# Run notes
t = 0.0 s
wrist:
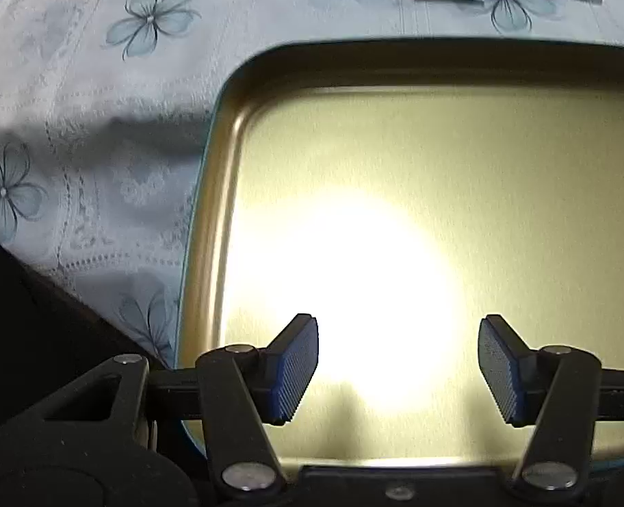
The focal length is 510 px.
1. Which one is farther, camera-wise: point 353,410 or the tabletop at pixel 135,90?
The tabletop at pixel 135,90 is further away.
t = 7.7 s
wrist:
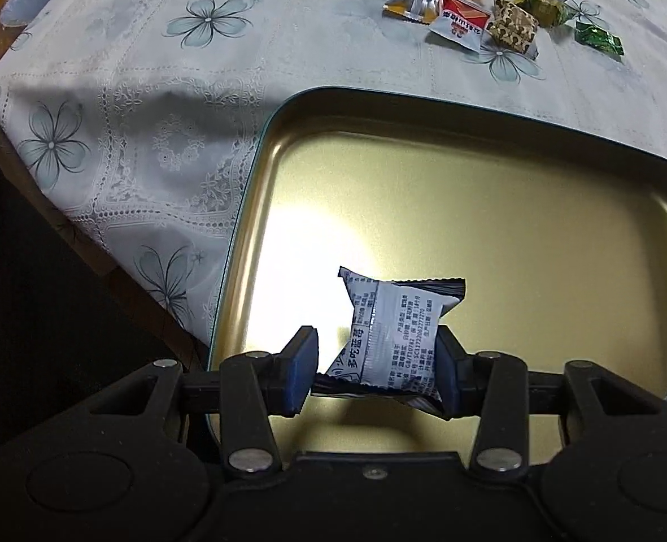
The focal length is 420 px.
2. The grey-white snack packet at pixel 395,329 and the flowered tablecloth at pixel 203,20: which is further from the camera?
That's the flowered tablecloth.
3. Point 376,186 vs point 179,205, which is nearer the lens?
Looks like point 376,186.
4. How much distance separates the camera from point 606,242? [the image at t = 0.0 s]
8.6 inches, roughly.
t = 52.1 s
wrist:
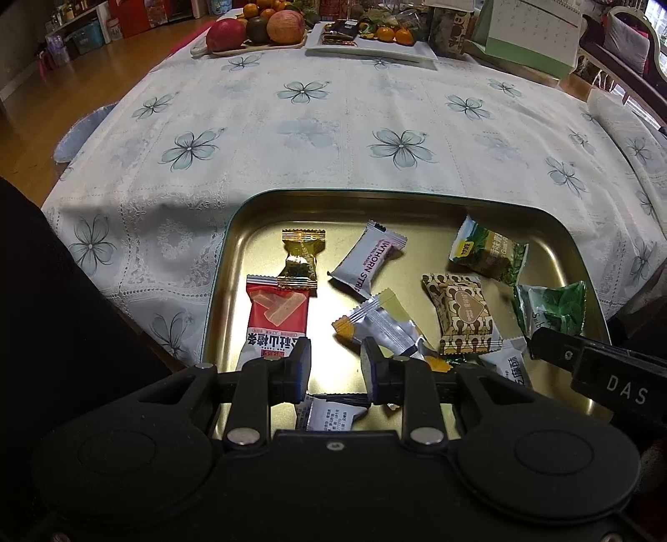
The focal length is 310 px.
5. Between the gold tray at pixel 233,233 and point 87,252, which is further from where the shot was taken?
I think point 87,252.
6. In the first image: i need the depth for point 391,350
Looks like 8.6 inches.
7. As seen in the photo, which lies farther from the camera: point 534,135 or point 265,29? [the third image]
Point 265,29 is further.
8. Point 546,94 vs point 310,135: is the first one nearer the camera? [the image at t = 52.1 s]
No
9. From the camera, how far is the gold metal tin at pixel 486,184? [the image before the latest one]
The camera is 9.6 inches from the gold metal tin at pixel 486,184.
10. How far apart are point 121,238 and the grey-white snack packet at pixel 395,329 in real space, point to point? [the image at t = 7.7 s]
Around 9.1 inches, point to point.
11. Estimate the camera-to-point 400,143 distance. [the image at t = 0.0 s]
Roughly 10.0 inches.
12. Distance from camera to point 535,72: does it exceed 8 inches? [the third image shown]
Yes
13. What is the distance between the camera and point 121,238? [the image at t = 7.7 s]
11.3 inches.
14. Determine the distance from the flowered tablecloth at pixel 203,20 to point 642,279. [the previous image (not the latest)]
Somewhere around 15.6 inches.
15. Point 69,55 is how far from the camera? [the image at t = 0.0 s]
Its depth is about 13.3 inches.
